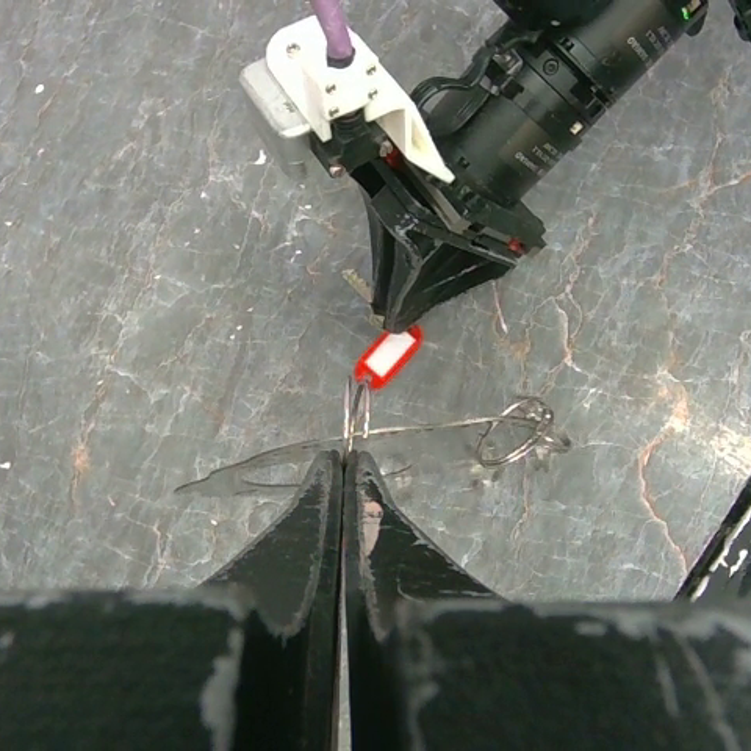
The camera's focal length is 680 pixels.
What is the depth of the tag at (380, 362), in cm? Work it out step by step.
Real size ≈ 4.6 cm
Edge pixels: (360, 383), (416, 326)
Size in pixels = √((416 − 360)² + (383 − 326)²) = 80 px
Depth = focal length × real size ÷ size in pixels = 680 × 4.6 ÷ 80 = 39.1 cm
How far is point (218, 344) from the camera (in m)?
0.43
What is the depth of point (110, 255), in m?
0.47
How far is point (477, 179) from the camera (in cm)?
28.1
